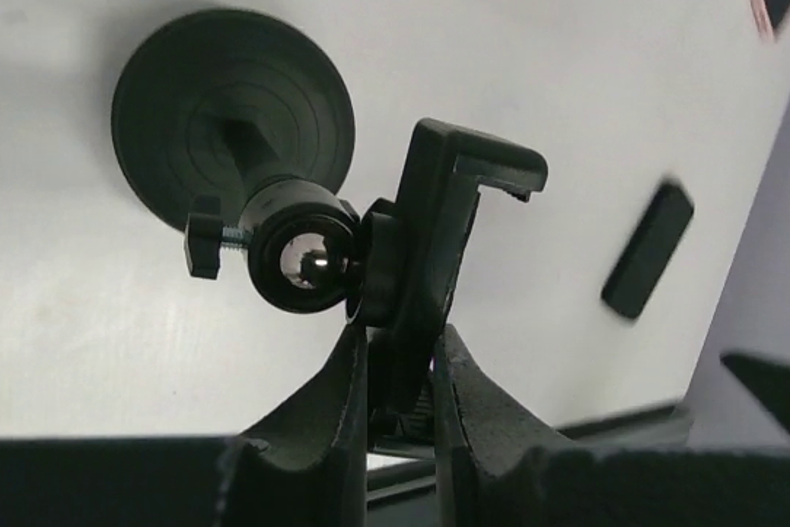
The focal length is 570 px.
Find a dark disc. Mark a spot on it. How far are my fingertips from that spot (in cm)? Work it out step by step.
Where the fingertips would meet: at (406, 335), depth: about 14.9 cm
Dark disc: at (216, 66), depth: about 26.9 cm
Ahead = object depth - fingertip depth = 26.9 - 14.9 = 12.0 cm
Right of the fingertips: about -9.1 cm
Down from the fingertips: about -11.3 cm
Straight-line distance = sqrt(ahead^2 + right^2 + down^2) = sqrt(12.0^2 + (-9.1)^2 + (-11.3)^2) = 18.8 cm
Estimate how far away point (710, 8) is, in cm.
55.0
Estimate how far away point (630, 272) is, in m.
0.593
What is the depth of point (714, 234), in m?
0.703
